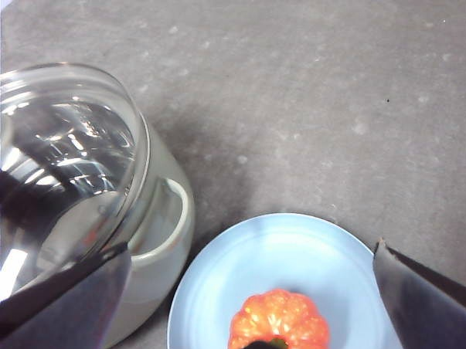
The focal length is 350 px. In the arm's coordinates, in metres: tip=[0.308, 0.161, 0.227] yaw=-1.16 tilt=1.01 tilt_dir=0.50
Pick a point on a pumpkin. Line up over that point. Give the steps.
Pumpkin: at (280, 320)
Where the gripper would land: (278, 341)
Offset right in the image ≈ 0.002 m
Offset up in the image ≈ 0.014 m
Image right, in the arm's axes = (cos(yaw), sin(yaw)) = (cos(-1.16), sin(-1.16)) = (0.399, -0.917)
Image up, in the arm's axes = (-sin(yaw), cos(yaw)) = (0.917, 0.399)
Move = offset right × image right + offset up × image up = 0.002 × (0.399, -0.917) + 0.014 × (0.917, 0.399) = (0.014, 0.004) m
New position = tip + move = (0.308, 0.161) + (0.014, 0.004) = (0.322, 0.165) m
Length of the move = √(0.014² + 0.004²) = 0.015 m
Lined up already (within 0.02 m)? 0.015 < 0.02, so yes
